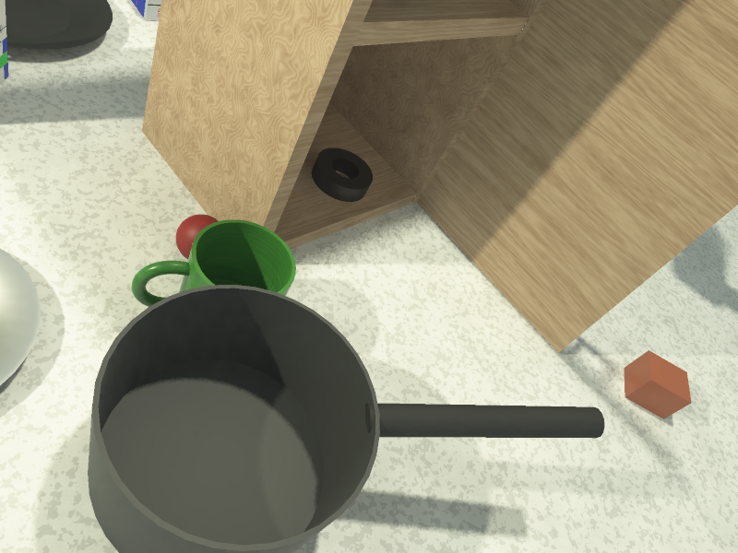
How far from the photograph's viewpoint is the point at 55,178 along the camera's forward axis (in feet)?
1.65

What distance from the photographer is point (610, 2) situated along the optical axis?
1.571 ft

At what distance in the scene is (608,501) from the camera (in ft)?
1.72

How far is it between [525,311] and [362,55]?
35.0 cm

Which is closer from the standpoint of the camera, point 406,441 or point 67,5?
point 406,441

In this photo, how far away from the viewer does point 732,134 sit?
449 millimetres

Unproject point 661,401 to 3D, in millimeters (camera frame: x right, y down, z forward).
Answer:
(316, 135, 614)

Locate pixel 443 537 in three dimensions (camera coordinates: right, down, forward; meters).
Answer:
(0.057, 0.201, 0.438)

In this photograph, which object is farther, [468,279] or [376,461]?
[468,279]

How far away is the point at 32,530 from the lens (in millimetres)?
336

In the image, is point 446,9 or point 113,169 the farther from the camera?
point 113,169

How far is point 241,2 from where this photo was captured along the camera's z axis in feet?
1.37

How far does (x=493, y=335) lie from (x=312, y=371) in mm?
246

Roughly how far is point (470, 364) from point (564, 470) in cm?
12.8

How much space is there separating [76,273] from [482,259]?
0.41 meters

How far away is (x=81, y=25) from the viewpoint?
2.077 feet

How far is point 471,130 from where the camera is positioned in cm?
60.8
